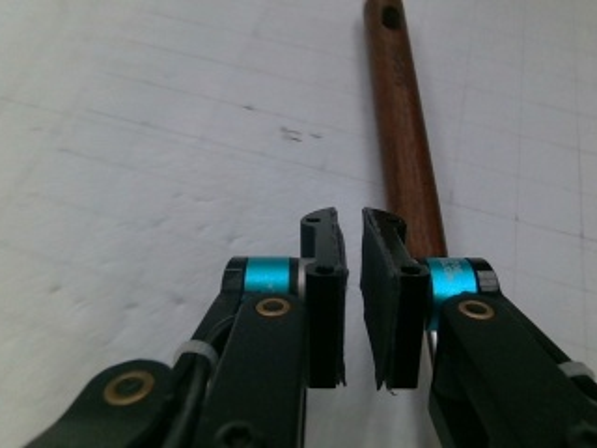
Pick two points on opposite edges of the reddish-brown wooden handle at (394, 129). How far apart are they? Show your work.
Physical size ≈ 1.6 cm
Edges: (379, 132), (423, 124)
Size in the image = sqrt((423 - 379)^2 + (132 - 124)^2) = 45 px
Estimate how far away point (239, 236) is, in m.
0.139
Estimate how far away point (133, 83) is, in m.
0.166
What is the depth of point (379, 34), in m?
0.170
